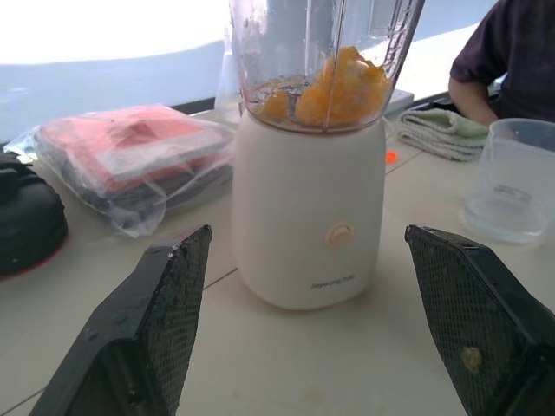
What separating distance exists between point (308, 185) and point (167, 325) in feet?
0.573

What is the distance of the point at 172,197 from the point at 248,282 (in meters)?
0.135

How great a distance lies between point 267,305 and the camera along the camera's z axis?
0.293m

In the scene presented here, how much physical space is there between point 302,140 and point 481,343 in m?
0.173

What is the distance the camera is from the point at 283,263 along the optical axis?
0.856ft

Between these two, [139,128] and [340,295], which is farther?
[139,128]

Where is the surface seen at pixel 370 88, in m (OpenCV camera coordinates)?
(0.058, -0.074, 0.211)

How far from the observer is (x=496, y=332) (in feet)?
0.205

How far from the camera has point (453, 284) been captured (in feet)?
0.251

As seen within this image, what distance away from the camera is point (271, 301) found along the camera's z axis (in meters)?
0.283

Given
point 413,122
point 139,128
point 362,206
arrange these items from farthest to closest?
point 413,122, point 139,128, point 362,206

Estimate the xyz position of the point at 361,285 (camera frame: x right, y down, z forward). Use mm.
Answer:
(71, 64, 285)

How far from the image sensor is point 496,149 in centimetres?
37.1

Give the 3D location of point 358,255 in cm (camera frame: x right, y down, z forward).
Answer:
(6.4, 3.6, 26.5)

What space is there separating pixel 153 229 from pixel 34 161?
0.284 m

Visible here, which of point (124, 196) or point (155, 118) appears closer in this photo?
point (124, 196)

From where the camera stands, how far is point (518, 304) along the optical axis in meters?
0.061

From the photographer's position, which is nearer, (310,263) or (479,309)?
(479,309)

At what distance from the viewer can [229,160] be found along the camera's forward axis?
42.8cm

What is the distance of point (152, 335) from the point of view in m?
0.060

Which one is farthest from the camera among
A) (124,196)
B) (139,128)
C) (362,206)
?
(139,128)

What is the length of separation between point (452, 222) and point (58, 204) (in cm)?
43.9
